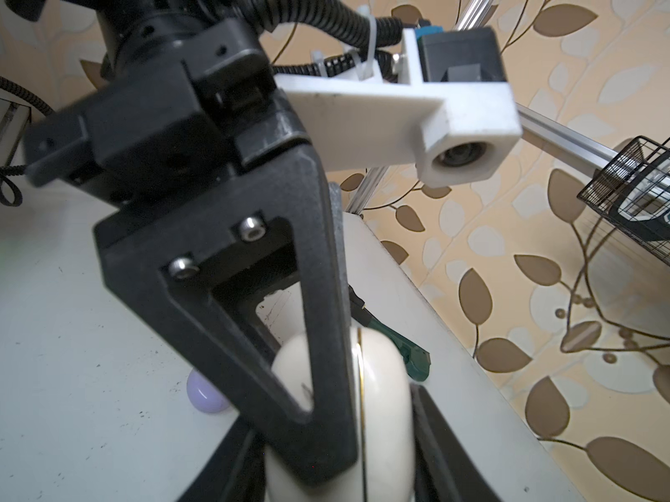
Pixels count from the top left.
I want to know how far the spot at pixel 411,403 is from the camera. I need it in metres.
0.087
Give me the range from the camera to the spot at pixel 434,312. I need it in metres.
0.663
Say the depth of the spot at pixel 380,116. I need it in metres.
0.102
